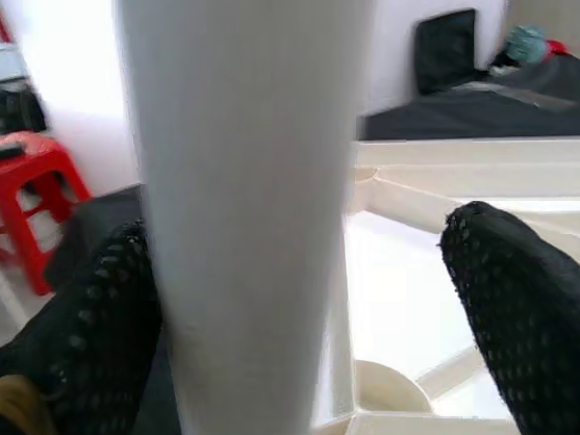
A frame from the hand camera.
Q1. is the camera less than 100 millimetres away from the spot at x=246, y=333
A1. yes

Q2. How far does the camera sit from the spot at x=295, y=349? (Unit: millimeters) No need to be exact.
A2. approximately 75 millimetres

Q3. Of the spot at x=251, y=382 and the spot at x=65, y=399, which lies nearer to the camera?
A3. the spot at x=65, y=399

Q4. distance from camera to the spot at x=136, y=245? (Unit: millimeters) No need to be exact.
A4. approximately 74 millimetres

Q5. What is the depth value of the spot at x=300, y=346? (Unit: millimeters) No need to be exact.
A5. approximately 76 millimetres

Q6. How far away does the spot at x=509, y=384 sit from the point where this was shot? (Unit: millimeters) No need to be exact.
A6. approximately 74 millimetres

